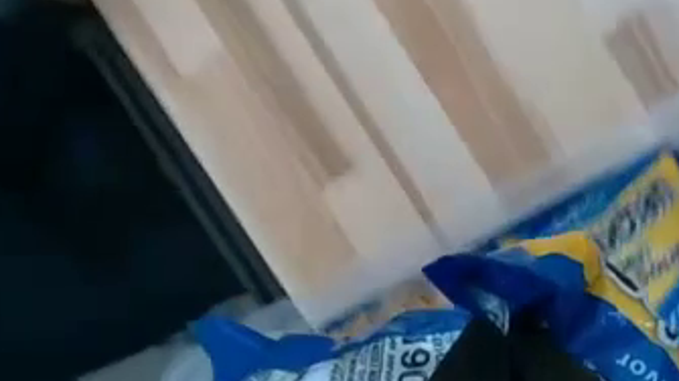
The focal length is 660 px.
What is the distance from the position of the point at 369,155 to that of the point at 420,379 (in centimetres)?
28.0

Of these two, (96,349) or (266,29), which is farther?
(96,349)

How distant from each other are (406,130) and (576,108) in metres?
0.09

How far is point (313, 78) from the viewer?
1.246 ft

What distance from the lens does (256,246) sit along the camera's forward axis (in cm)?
41.0

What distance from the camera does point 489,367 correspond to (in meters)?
0.08

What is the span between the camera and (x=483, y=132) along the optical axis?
351 mm

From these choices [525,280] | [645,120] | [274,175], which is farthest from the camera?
[274,175]

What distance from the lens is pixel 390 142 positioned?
14.56 inches

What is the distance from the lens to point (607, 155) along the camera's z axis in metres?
0.33

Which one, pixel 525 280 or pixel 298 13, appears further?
pixel 298 13

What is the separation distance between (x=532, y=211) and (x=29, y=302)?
589 millimetres

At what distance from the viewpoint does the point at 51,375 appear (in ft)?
2.48

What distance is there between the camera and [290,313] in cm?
41.1

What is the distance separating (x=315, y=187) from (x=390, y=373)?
289 millimetres

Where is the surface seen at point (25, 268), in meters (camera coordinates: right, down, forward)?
(-0.322, 0.083, 0.728)

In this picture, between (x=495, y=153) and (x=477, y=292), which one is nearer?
(x=477, y=292)

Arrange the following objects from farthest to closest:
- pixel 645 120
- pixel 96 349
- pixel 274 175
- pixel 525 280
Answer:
pixel 96 349
pixel 274 175
pixel 645 120
pixel 525 280

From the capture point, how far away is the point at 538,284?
0.09 meters

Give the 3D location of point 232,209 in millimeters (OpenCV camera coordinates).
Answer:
(-63, 12, 411)

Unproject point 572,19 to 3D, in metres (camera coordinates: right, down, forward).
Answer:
(0.119, -0.087, 0.326)

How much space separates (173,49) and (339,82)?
0.10 metres

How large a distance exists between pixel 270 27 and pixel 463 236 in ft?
0.52
